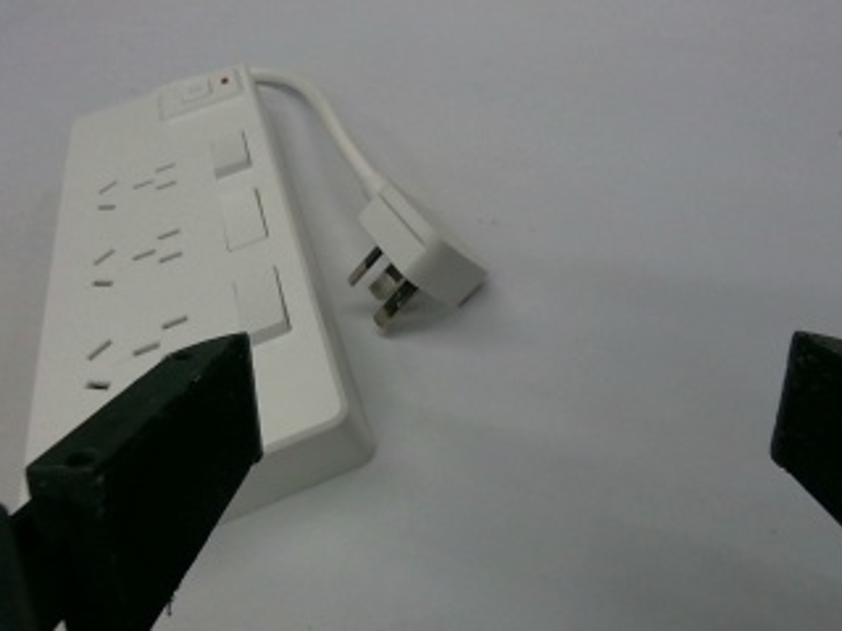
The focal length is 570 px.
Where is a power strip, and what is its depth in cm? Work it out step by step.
Location: (182, 256)
Edge pixels: (39, 353), (312, 264)
Size in the image = √((312 − 39)² + (353 − 264)²) = 287 px
Real size ≈ 8.7 cm
Depth = focal length × real size ÷ size in the image = 570 × 8.7 ÷ 287 = 17.3 cm
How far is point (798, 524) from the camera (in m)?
0.135
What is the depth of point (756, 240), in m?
0.191
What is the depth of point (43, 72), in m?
0.362
